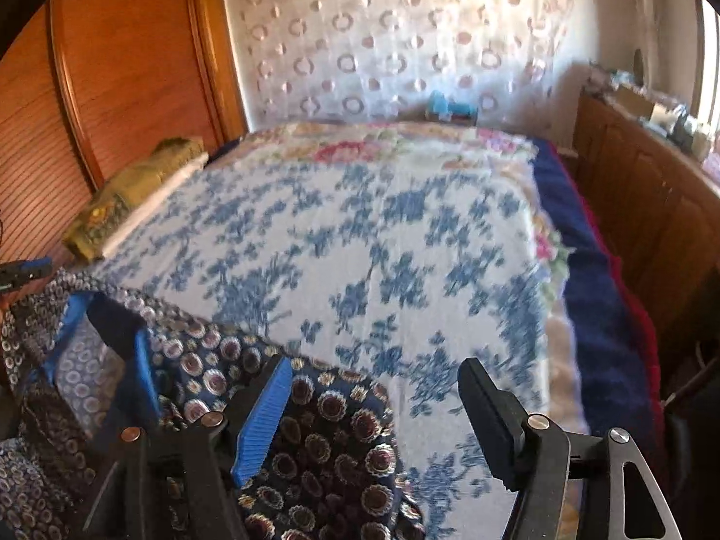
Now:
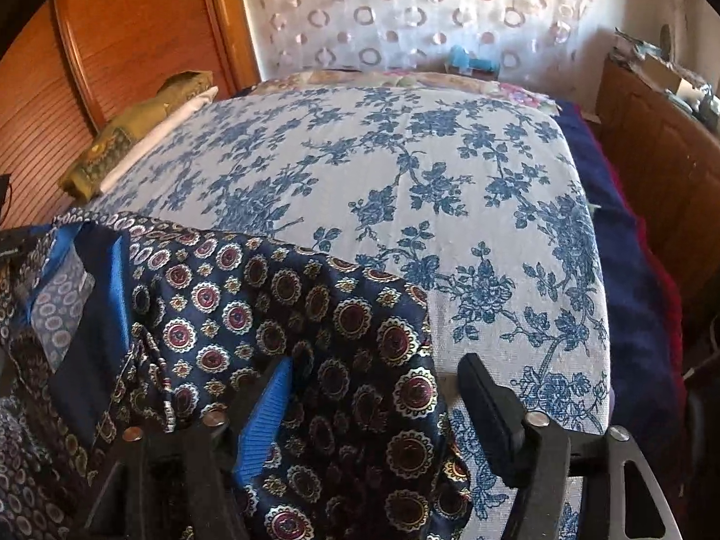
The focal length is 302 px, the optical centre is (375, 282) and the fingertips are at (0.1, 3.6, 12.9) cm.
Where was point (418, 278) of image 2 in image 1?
[384, 367]
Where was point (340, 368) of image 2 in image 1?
[322, 441]
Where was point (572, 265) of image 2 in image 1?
[517, 345]
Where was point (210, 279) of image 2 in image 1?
[217, 367]
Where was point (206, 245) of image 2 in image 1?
[211, 337]
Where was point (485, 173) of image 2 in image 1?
[447, 262]
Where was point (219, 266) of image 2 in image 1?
[223, 356]
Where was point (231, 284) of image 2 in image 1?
[234, 372]
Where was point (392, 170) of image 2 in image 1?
[365, 264]
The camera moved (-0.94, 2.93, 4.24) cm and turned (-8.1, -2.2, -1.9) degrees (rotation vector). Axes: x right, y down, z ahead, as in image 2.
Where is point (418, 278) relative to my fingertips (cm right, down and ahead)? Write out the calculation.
Match in image 1: (384, 367)
Lens distortion: small
Without the rotation = (384, 367) rotated by (8.1, 2.2, 1.9) degrees = (393, 323)
Shift in y = 323 - 278 = 45 px
Pixels from centre = 323 - 282 = 41 px
Depth = (focal length * move down - pixels from centre * move ahead) / shift = (302 * 2.93 - 41 * 4.24) / 45 = (884.86 - 173.84) / 45 = 711.02 / 45 = 15.8 cm
Right of the camera = (x - centre x) * depth / focal length = (418 - 375) * 15.8 / 302 = 2.2 cm
Down from the camera = (y - centre y) * depth / focal length = (278 - 282) * 15.8 / 302 = -0.2 cm
From the fingertips = (right, down, depth) - fingertips = (2.2, -0.2, 15.8) - (0.1, 3.6, 12.9) = (2.1, -3.8, 2.9) cm
Would the fingertips close on that exact spot? no
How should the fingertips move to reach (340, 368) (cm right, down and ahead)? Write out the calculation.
Match in image 1: (322, 441)
Lens distortion: too large to triangulate
Depth: about 10.3 cm
Right of the camera = (x - centre x) * depth / focal length = (340 - 375) * 10.3 / 302 = -1.2 cm
Down from the camera = (y - centre y) * depth / focal length = (368 - 282) * 10.3 / 302 = 2.9 cm
From the fingertips = (right, down, depth) - fingertips = (-1.2, 2.9, 10.3) - (0.1, 3.6, 12.9) = (-1.3, -0.7, -2.6) cm
Would the fingertips close on that exact spot? maybe
